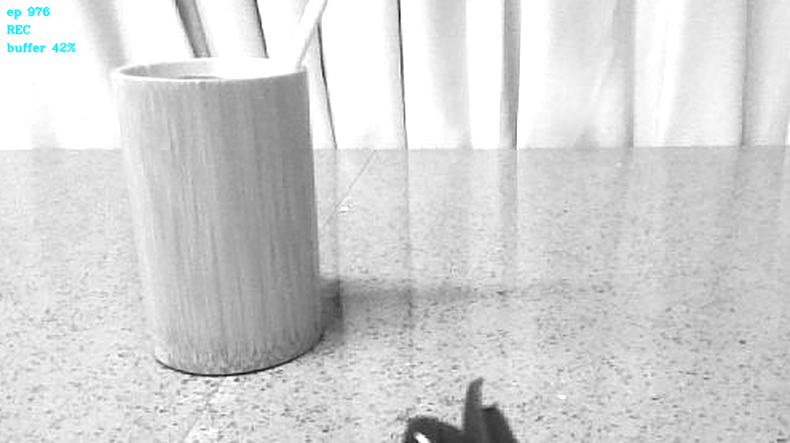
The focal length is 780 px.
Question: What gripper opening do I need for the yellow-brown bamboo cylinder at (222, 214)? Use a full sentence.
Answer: A grasp on the yellow-brown bamboo cylinder at (222, 214) requires a jaw opening of about 7.8 cm.

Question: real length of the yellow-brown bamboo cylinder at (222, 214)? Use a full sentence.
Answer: The longest visible dimension of the yellow-brown bamboo cylinder at (222, 214) is 15.0 cm.

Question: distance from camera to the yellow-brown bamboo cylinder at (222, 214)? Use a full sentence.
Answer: The distance between the lens and the yellow-brown bamboo cylinder at (222, 214) is 32.5 cm.

